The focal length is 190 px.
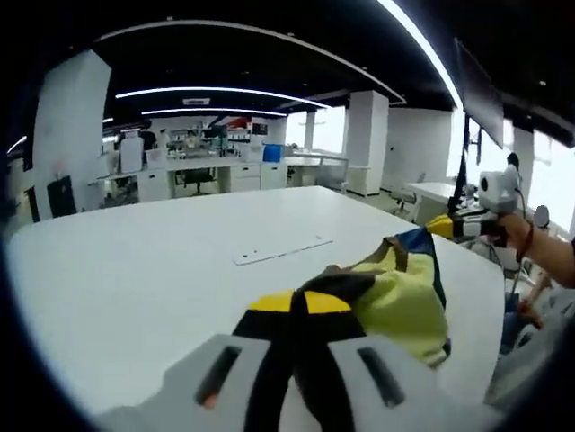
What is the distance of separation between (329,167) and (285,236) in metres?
2.405

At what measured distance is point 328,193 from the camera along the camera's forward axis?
1.120 meters

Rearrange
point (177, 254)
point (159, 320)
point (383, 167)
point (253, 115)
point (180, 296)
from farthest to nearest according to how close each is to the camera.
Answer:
1. point (253, 115)
2. point (383, 167)
3. point (177, 254)
4. point (180, 296)
5. point (159, 320)

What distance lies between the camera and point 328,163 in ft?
9.510

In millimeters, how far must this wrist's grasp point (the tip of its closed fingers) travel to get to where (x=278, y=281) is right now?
277

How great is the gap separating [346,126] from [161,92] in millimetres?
5582

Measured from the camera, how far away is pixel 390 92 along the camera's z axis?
3553 millimetres

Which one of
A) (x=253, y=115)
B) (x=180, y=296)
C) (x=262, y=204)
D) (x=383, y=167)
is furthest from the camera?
(x=253, y=115)

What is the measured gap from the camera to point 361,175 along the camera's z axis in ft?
13.309

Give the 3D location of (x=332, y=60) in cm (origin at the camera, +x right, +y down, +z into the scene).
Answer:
(70.4, -288.3, 271.4)

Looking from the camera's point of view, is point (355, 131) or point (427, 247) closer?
point (427, 247)

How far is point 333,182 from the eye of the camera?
278.7 centimetres

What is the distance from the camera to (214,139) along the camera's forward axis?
16.580ft

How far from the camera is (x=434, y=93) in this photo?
2821mm

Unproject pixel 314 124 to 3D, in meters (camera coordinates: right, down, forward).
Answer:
(0.629, -3.049, 6.102)

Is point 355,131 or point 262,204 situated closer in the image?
point 262,204

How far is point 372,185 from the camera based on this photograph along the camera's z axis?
4416 mm

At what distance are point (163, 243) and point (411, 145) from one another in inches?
209.55

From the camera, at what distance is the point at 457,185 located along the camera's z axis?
68.7 cm

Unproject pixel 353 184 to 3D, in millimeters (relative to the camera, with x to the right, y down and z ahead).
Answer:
(1340, -659, 4249)

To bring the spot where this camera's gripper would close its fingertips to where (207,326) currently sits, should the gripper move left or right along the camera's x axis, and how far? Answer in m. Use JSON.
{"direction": "left", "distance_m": 0.142}

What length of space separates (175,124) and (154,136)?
2.606 m

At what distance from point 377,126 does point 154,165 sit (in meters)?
4.519

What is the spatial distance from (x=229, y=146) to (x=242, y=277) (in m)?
5.679

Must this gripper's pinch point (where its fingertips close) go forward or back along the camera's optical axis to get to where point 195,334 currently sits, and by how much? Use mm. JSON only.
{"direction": "forward", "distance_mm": 101}

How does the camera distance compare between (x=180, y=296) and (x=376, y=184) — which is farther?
(x=376, y=184)

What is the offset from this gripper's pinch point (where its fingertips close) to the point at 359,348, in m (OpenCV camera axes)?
(0.028, 0.003, -0.067)
